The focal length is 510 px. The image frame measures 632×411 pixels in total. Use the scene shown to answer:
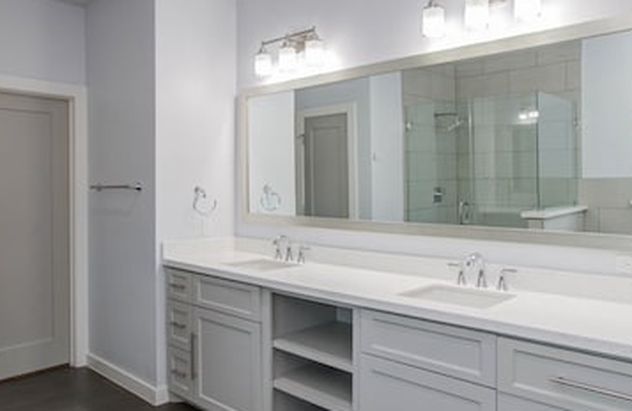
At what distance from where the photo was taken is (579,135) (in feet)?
6.64

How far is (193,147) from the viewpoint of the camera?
3443 mm

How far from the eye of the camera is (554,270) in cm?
208

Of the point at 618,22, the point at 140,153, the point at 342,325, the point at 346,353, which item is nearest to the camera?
the point at 618,22

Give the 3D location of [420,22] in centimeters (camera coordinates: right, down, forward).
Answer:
(54, -94, 255)

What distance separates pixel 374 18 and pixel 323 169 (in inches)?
35.8

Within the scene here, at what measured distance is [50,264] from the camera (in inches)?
158

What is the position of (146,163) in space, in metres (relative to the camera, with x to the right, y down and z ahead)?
(-1.08, -0.27, 3.34)

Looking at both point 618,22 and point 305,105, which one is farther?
point 305,105

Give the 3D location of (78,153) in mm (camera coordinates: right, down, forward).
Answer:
(-1769, -398, 3942)

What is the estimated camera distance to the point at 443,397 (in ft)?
6.02

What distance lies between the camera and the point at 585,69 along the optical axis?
2.00 m

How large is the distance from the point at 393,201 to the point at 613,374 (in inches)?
56.6

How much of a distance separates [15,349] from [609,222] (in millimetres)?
3914

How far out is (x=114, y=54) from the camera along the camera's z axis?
3.64m

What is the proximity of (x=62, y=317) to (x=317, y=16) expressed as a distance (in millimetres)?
2928

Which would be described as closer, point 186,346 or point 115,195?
point 186,346

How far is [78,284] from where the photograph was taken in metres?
3.98

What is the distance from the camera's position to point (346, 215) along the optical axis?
2.96 m

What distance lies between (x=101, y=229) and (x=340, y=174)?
1.93m

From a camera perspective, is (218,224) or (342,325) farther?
(218,224)

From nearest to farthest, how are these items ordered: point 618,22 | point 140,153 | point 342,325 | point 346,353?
point 618,22, point 346,353, point 342,325, point 140,153

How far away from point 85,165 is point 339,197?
2.12 metres
